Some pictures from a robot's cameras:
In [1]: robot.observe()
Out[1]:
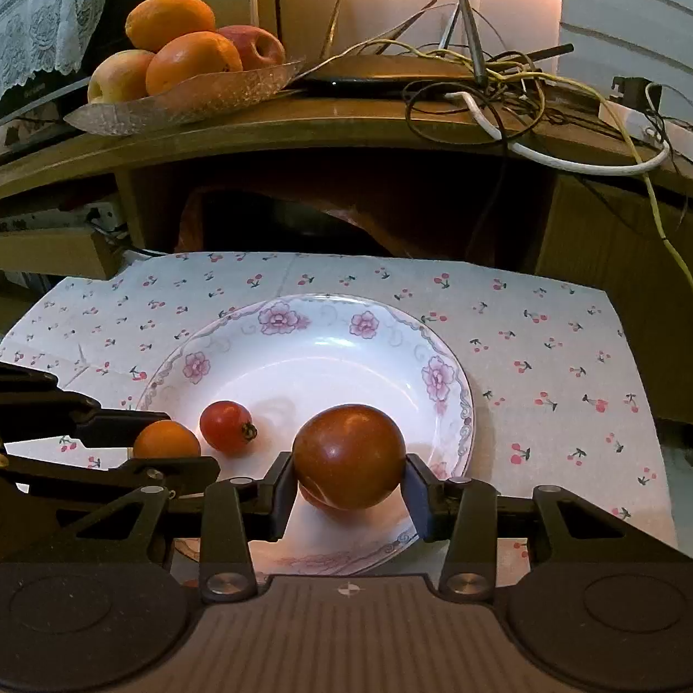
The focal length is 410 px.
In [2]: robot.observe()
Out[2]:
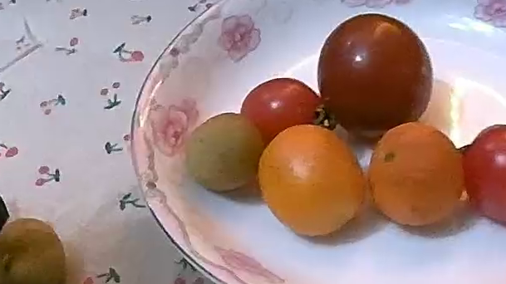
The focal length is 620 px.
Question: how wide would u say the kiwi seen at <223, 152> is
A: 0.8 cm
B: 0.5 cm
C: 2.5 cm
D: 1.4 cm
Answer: C

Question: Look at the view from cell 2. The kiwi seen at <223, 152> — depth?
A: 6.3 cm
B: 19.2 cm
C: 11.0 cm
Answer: B

